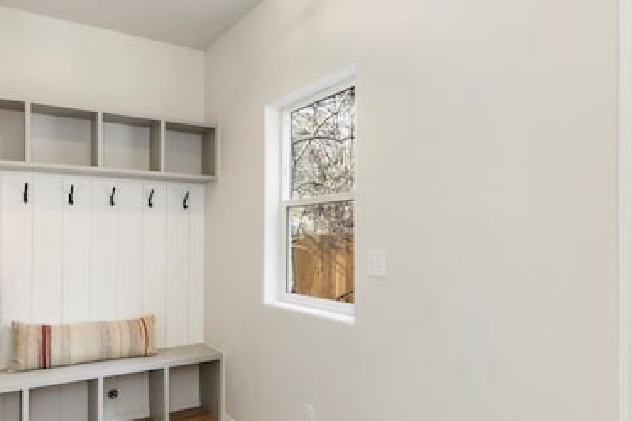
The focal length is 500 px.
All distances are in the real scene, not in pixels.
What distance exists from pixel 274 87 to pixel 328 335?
58.1 inches

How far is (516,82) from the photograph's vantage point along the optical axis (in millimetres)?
1640

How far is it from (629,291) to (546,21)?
84cm

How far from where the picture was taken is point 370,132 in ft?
7.36

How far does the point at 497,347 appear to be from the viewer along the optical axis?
1.64m

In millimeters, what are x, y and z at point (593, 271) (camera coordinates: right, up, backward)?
(788, -175, -1394)

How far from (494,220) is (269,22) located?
2011 mm

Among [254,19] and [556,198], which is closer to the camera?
[556,198]

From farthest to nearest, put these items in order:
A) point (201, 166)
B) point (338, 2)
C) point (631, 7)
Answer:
1. point (201, 166)
2. point (338, 2)
3. point (631, 7)

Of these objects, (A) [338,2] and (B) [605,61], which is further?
(A) [338,2]

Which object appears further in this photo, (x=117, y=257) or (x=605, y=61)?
(x=117, y=257)

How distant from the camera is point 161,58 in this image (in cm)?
382

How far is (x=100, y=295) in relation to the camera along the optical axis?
136 inches

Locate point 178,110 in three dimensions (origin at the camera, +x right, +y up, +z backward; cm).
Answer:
(-103, 74, -387)

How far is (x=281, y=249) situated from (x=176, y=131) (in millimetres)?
1383

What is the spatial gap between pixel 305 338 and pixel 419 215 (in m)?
1.04

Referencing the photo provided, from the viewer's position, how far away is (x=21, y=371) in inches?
120

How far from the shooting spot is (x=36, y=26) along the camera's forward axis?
11.2ft

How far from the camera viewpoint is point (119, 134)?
3.65 meters

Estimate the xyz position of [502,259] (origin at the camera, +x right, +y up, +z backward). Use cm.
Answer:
(62, -17, -165)

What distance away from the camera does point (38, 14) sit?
11.1 ft

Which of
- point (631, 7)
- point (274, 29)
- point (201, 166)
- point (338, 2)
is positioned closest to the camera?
point (631, 7)

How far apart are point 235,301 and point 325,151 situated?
1234mm
